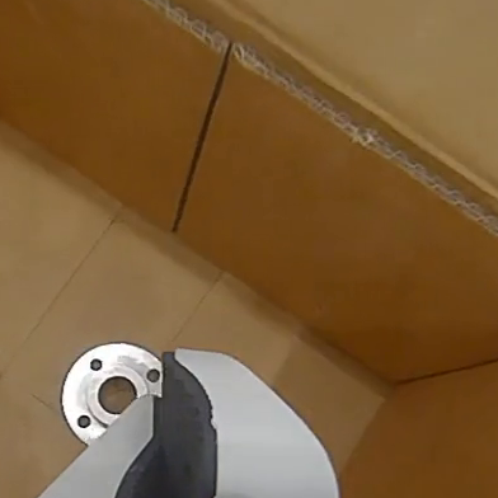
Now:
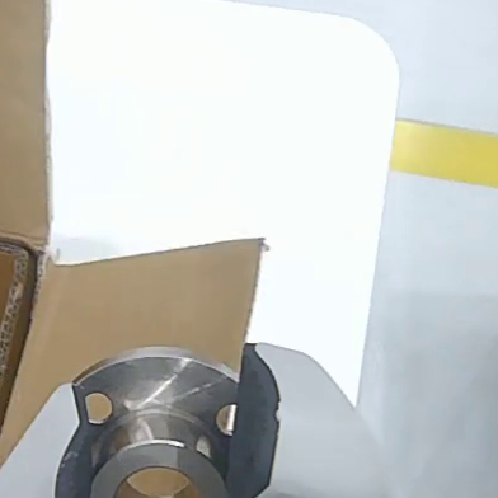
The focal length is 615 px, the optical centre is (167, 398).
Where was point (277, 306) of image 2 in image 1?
out of view
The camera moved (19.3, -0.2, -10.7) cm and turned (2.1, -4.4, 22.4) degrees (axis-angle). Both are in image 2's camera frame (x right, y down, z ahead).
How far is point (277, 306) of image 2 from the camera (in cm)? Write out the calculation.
In image 1: out of view, so can't triangulate
Depth: about 42.1 cm
